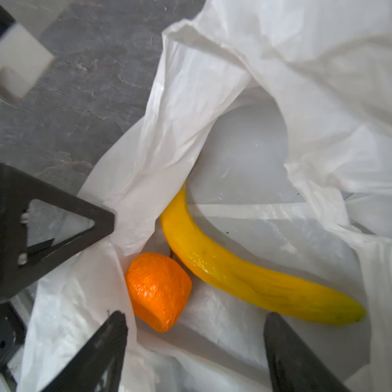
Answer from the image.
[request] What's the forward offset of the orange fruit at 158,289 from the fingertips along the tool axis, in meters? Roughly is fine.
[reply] 0.05 m
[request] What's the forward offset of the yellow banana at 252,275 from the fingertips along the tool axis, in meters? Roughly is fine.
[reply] 0.06 m
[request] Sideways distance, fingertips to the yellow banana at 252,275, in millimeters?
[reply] right 44 mm
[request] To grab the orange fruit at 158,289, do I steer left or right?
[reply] left
